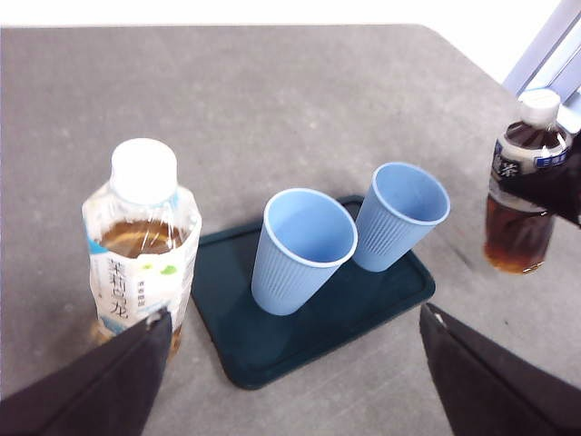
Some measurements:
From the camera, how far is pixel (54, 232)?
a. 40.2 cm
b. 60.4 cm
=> a
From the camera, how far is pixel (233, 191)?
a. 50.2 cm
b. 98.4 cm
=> a
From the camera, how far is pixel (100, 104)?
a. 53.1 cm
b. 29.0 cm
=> a
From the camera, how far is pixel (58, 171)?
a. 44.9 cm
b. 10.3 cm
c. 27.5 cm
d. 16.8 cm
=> a
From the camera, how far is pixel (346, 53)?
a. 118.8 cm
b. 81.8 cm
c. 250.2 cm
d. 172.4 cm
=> b
